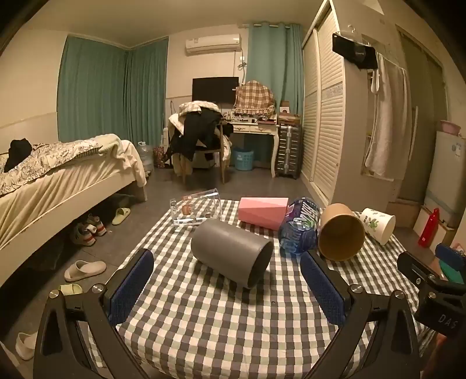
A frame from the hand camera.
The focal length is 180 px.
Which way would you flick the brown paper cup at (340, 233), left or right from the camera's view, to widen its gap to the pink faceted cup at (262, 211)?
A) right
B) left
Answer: A) right
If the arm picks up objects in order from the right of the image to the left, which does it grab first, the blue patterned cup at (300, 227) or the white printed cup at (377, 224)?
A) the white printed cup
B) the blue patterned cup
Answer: A) the white printed cup
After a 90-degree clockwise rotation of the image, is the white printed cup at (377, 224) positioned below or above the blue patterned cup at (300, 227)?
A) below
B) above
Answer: A) below
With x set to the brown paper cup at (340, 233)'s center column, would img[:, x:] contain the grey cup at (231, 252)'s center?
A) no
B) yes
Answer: A) no
